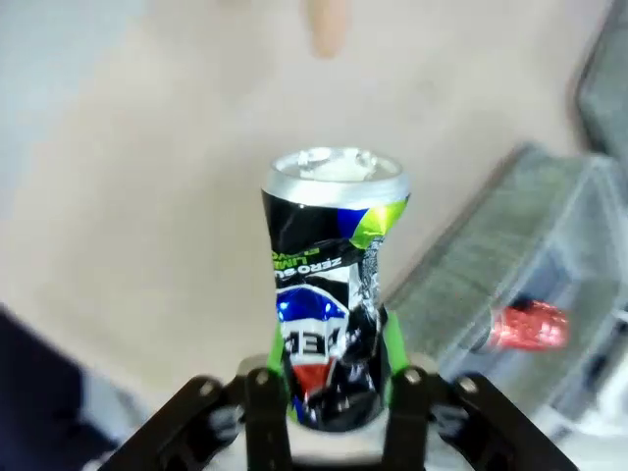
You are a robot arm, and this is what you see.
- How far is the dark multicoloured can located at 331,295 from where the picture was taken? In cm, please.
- 11.1 cm.
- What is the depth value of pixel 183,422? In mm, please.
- 89 mm.
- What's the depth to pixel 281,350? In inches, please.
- 4.8 in.
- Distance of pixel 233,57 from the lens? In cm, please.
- 19.6 cm.
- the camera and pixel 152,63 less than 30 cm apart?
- Yes.
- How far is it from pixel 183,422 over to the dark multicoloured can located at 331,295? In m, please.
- 0.060 m.
